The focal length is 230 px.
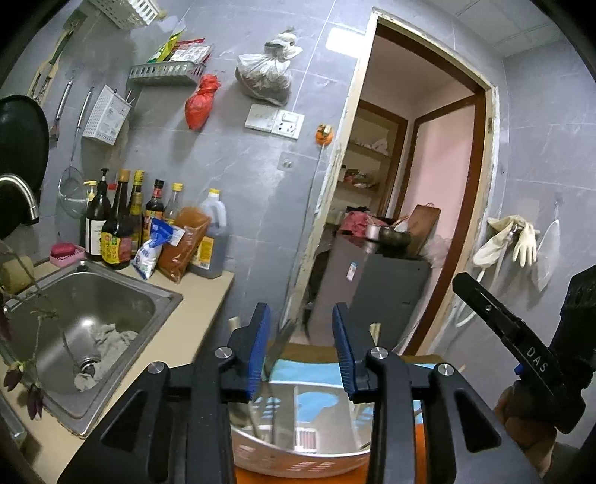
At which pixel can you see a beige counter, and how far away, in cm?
(179, 343), 34.8 cm

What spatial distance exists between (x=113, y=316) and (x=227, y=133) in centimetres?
63.5

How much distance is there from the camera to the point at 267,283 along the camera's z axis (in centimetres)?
76.2

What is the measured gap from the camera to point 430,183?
4.748 ft

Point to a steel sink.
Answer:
(89,335)

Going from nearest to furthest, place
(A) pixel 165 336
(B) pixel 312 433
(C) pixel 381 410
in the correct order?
(C) pixel 381 410 < (B) pixel 312 433 < (A) pixel 165 336

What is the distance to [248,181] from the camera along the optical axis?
67.3 centimetres

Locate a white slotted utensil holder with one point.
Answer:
(298, 464)

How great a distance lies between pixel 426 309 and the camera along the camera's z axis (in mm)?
1021

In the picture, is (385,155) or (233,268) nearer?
(233,268)

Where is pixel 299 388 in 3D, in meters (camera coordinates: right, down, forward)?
(0.000, 0.134, 0.195)

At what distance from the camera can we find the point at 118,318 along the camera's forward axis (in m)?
0.45

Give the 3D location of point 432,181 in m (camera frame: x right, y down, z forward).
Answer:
(0.981, -0.514, 1.428)

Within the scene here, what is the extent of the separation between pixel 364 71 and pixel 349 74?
0.07 metres

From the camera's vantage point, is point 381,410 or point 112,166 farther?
point 112,166

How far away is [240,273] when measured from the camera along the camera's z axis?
743 millimetres

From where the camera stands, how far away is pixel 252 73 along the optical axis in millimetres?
497

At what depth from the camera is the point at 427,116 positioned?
1.50 meters

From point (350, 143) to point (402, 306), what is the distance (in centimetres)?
146.5

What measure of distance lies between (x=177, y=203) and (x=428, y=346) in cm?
124.2
